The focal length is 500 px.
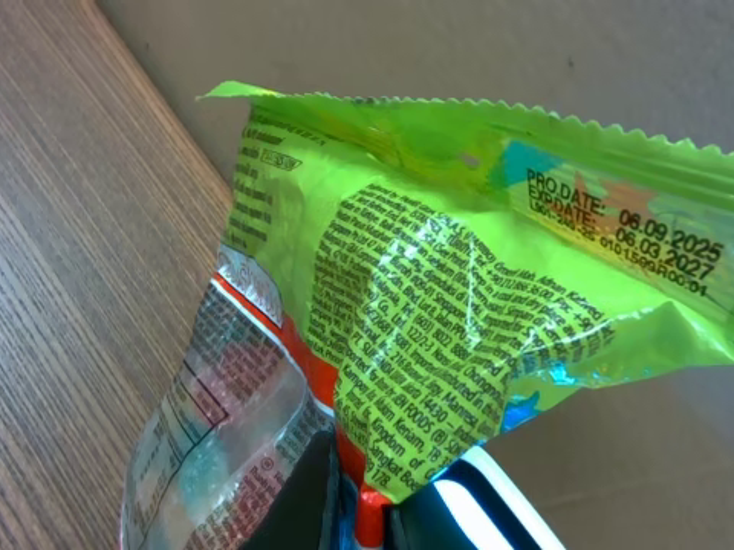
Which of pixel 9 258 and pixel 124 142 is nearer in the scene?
pixel 9 258

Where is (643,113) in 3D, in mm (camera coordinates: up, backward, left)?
(48, -147, -82)

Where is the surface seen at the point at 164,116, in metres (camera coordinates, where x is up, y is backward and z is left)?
(0.088, -0.273, 0.113)

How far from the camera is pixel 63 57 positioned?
0.26 meters

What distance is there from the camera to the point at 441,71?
0.18 meters

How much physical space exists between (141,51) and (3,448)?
0.757 feet

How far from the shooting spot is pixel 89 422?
0.18m

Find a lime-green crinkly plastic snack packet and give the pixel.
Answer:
[491,291]

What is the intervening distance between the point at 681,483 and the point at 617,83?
0.468 feet

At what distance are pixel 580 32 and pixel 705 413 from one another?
132mm

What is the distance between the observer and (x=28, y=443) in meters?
0.16

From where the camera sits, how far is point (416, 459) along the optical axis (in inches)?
2.65

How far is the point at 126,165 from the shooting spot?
0.24m

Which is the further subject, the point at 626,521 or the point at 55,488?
the point at 626,521

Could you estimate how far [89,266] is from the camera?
20.6 centimetres

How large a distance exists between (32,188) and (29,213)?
0.043 feet

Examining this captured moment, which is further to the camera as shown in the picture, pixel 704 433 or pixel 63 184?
pixel 63 184

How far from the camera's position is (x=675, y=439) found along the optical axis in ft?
0.58
